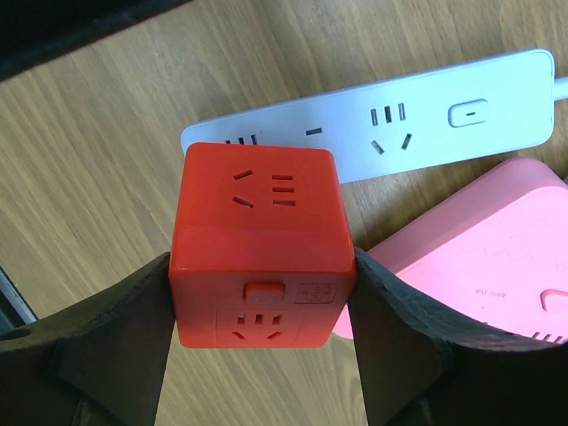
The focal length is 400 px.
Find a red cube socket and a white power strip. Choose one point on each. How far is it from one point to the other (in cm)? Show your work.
Red cube socket: at (263, 263), depth ≈ 12.0 cm
White power strip: at (488, 106), depth ≈ 17.6 cm
Gap in the image plane ≈ 11.7 cm
Depth gap = 17.6 - 12.0 = 5.6 cm
Total distance = √(gap in the image plane² + depth gap²) = √(11.7² + 5.6²) = 13.0 cm
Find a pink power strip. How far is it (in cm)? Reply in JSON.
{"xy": [494, 253], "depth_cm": 18.6}
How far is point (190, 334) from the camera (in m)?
0.15
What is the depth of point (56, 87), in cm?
21.4
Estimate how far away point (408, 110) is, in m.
0.18
